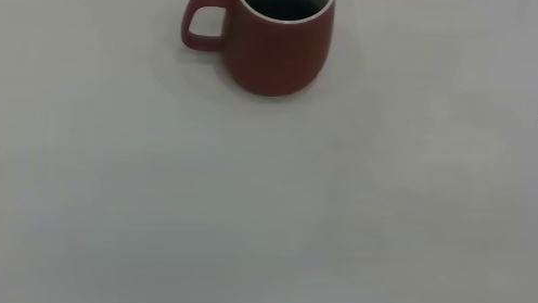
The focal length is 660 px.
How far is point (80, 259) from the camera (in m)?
0.503
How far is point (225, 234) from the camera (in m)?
0.518
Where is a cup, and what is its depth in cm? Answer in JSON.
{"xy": [281, 37], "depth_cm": 51.3}
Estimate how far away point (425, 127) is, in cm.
57.2
